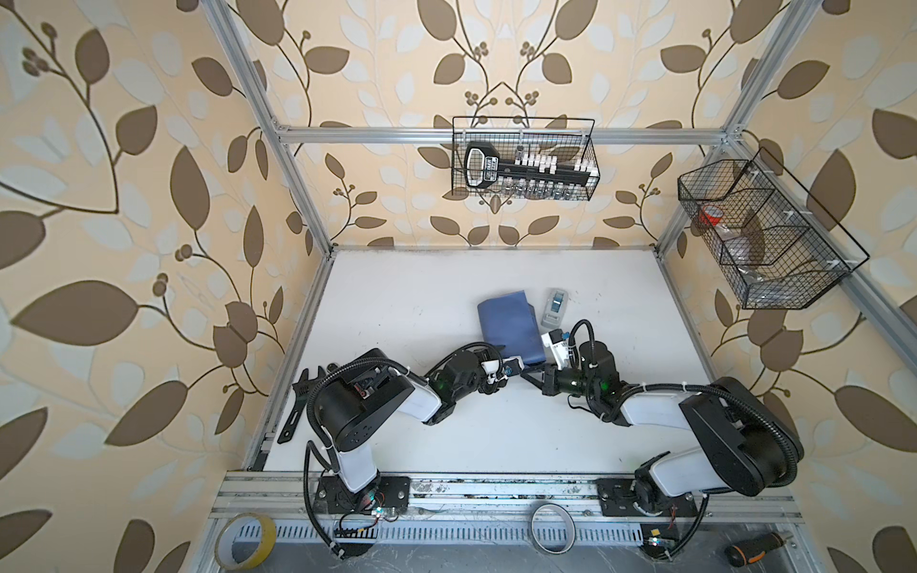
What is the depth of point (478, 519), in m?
0.731
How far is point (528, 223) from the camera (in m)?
1.186
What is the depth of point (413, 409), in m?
0.612
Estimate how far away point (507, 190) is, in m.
0.902
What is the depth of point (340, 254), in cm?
123.2
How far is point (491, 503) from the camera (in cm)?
74.9
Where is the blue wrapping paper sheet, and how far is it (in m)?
(510, 322), 0.953 m
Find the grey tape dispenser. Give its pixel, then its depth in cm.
(556, 305), 102.0 cm
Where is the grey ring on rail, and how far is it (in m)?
(569, 536), 0.714 m
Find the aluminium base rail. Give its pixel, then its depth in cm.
(239, 495), 77.1 cm
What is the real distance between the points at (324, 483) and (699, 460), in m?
0.724
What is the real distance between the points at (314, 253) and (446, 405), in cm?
78.7
